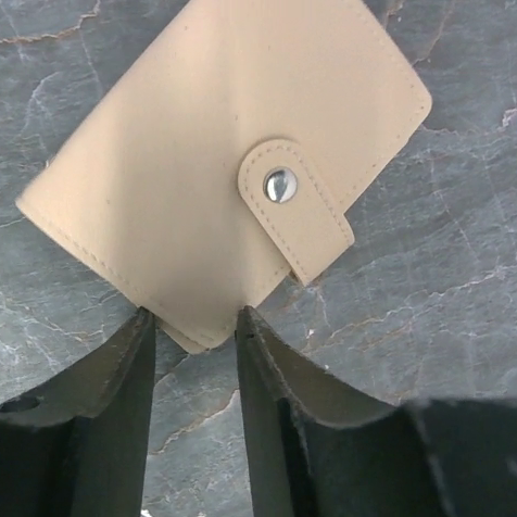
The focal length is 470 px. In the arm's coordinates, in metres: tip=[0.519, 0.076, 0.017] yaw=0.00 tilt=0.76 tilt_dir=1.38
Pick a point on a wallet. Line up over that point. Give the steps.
Wallet: pixel (194, 190)
Spot straight below the gripper: (195, 315)
Offset right in the picture ≈ -0.002 m
Offset up in the picture ≈ 0.039 m
Picture right, in the arm's axes = (cos(yaw), sin(yaw)) = (cos(0.00), sin(0.00)) = (1.000, 0.000)
Picture up, in the arm's axes = (-sin(yaw), cos(yaw)) = (0.000, 1.000)
Move = offset right × picture right + offset up × picture up = -0.002 × (1.000, 0.000) + 0.039 × (0.000, 1.000) = (-0.002, 0.039) m
Goal = tip + move = (0.519, 0.076) + (-0.002, 0.039) = (0.517, 0.115) m
Distance to move = √((-0.002)² + 0.039²) = 0.039 m
Lined up before the move (within 0.02 m)? 0.039 ≥ 0.02, so no
